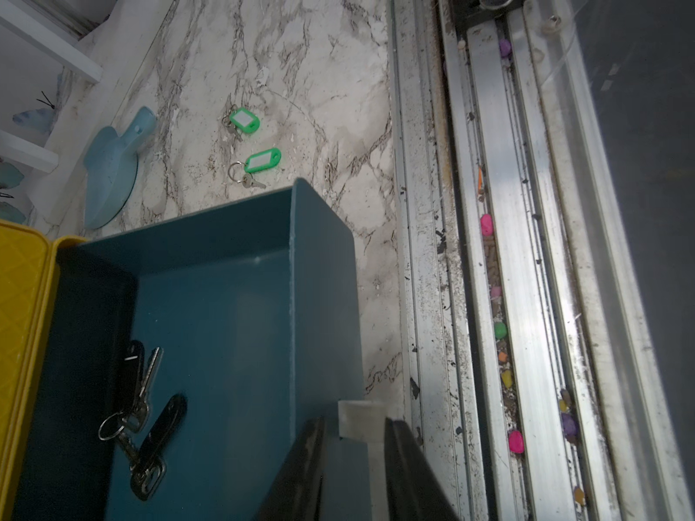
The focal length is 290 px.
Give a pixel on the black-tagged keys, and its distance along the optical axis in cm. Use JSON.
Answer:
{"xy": [143, 419], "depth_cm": 20.1}

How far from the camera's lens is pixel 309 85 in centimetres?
31.6

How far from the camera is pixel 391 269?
0.771ft

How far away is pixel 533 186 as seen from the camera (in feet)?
0.667

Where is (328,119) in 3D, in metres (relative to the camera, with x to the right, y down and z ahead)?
(-0.019, -0.132, 0.295)

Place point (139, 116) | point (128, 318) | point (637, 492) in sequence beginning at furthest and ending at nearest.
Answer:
1. point (139, 116)
2. point (128, 318)
3. point (637, 492)

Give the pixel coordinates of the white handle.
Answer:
(360, 417)

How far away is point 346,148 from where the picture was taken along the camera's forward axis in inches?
10.96

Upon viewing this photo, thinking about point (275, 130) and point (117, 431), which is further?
point (275, 130)

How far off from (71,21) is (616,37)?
0.919 metres

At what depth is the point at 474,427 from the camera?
0.656ft

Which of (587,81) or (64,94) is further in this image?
(64,94)

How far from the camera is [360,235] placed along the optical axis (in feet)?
0.827

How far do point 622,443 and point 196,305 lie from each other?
0.890ft

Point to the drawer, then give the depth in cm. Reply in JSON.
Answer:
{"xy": [220, 289], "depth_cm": 20.6}

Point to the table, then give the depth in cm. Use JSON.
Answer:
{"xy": [292, 67], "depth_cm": 33.3}

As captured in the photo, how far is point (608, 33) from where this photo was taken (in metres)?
0.202

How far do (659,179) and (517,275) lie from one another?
9.4 cm

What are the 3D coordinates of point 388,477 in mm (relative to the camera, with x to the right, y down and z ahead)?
(12, 62, 87)

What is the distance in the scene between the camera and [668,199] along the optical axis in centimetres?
17.0

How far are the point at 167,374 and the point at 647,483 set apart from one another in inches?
11.45

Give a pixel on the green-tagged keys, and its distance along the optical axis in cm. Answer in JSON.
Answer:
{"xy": [262, 159], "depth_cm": 31.6}
